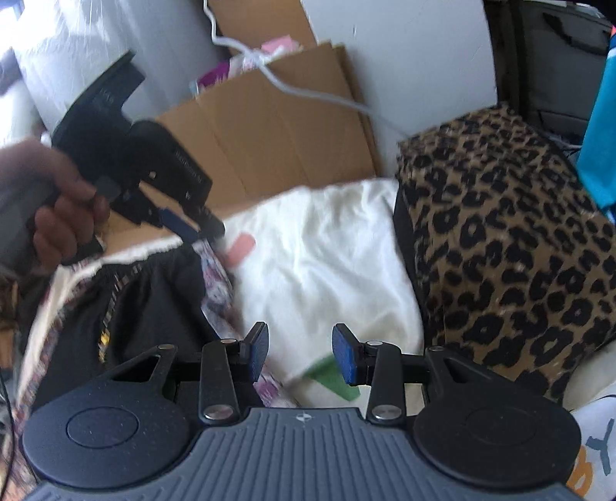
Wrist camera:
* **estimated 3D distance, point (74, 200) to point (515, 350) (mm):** 303
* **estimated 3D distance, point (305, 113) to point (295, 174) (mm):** 106
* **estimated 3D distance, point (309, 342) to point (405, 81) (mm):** 331
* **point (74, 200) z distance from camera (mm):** 124
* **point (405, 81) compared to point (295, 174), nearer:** point (405, 81)
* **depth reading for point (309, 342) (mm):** 251
